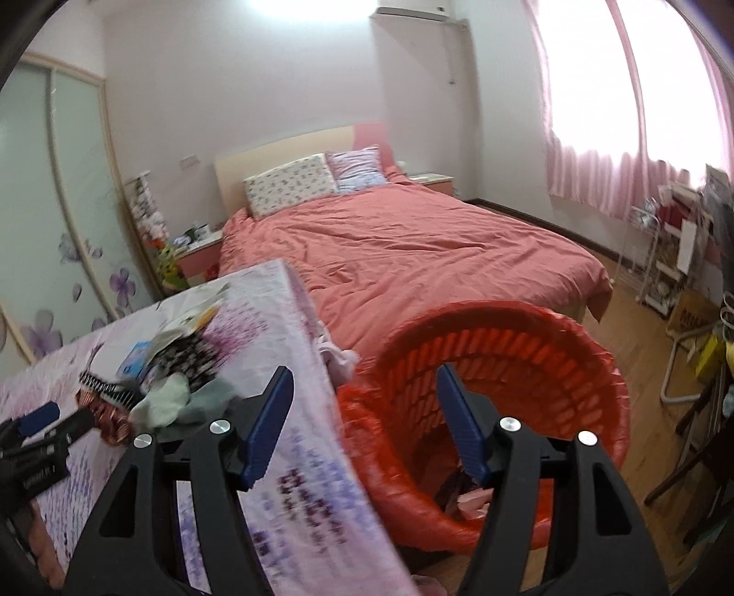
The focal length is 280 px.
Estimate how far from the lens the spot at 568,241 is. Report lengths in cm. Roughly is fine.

Approx. 95cm.

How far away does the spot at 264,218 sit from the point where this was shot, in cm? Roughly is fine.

Approx. 182cm.

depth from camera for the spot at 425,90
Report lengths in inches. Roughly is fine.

Approx. 84in.

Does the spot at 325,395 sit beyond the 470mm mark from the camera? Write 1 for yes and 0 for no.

0

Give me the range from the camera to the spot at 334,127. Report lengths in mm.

Approx. 2048mm.

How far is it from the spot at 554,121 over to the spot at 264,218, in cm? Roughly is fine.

Approx. 241cm.

